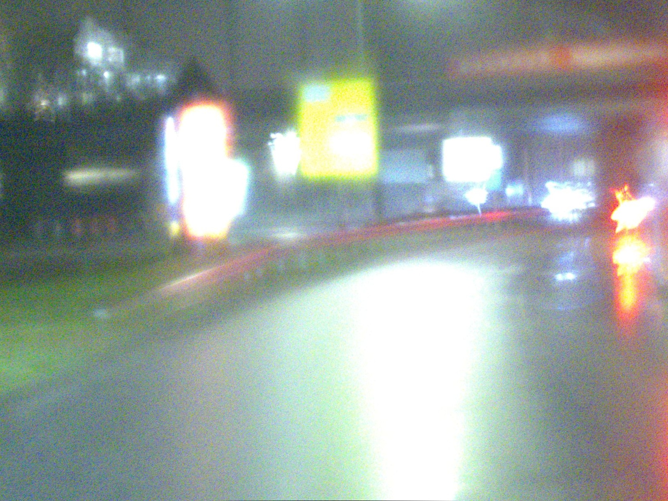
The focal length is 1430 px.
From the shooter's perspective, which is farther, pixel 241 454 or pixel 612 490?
pixel 241 454

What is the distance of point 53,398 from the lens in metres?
11.5

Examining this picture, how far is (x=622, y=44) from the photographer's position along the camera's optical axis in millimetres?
59230

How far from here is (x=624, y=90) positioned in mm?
61532

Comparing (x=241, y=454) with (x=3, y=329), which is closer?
(x=241, y=454)

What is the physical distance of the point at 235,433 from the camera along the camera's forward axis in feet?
32.0

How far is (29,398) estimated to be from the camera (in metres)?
11.1

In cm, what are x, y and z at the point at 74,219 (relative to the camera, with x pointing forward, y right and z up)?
(6792, -1234, 146)

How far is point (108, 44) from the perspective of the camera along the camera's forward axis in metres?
17.8

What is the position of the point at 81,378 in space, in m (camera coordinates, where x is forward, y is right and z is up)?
(12.51, -2.21, -1.12)

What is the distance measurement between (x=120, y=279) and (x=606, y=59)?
122 ft

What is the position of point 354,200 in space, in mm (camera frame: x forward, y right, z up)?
(46099, 657, 1605)

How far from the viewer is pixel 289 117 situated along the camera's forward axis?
46294mm

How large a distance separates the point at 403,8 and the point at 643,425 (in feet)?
119

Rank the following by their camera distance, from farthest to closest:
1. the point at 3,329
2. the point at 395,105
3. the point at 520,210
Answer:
the point at 520,210, the point at 395,105, the point at 3,329

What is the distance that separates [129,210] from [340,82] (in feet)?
92.2

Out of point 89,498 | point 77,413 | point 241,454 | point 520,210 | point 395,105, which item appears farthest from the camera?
point 520,210

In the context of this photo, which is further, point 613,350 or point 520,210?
point 520,210

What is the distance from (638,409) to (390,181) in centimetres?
3514

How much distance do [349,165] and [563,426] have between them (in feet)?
119

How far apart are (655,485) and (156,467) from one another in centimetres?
286

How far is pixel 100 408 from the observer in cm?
1078

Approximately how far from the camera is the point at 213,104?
123 feet
